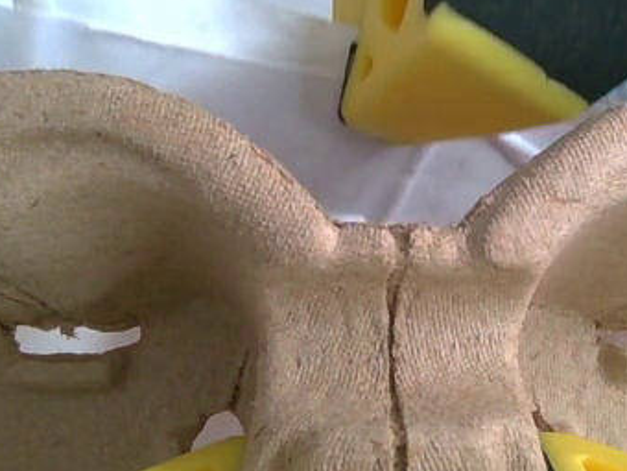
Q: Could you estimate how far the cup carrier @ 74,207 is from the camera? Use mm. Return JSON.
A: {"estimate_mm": 85}
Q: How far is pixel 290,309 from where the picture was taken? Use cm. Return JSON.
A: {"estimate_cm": 8.0}
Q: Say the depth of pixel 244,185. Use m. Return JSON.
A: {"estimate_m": 0.076}
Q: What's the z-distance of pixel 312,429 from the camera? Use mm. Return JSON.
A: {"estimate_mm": 76}
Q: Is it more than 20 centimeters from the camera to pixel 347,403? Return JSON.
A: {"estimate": false}
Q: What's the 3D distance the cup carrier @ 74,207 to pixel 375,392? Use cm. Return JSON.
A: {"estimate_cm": 4.0}
